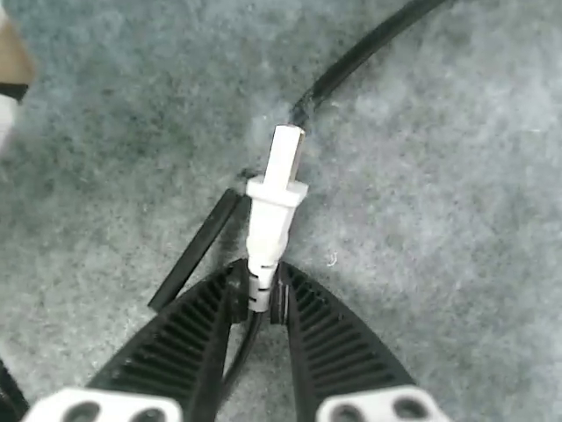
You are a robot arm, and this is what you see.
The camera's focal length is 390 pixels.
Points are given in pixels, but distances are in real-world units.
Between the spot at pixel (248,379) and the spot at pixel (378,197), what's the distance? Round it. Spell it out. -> Seven centimetres.
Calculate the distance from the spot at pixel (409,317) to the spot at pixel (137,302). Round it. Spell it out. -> Eight centimetres.
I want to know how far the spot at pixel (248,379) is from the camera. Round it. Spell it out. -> Twelve centimetres.
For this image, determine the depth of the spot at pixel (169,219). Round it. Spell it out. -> Twelve centimetres.
